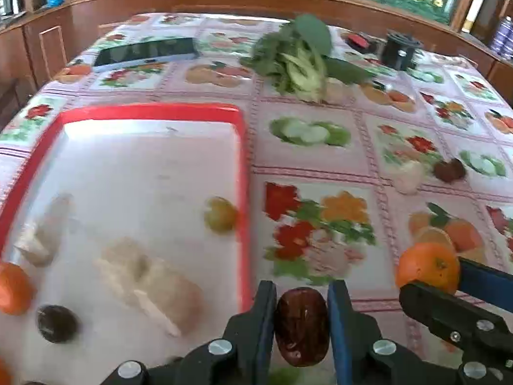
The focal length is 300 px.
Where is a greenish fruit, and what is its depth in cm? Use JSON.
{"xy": [220, 213], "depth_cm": 20.0}
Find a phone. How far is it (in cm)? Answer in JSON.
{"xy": [146, 52], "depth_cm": 36.1}
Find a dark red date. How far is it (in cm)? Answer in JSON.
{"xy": [302, 332], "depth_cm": 10.5}
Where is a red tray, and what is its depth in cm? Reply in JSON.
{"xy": [158, 112], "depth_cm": 25.5}
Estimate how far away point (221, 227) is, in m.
0.202
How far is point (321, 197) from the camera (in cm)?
25.2
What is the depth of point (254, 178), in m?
0.252
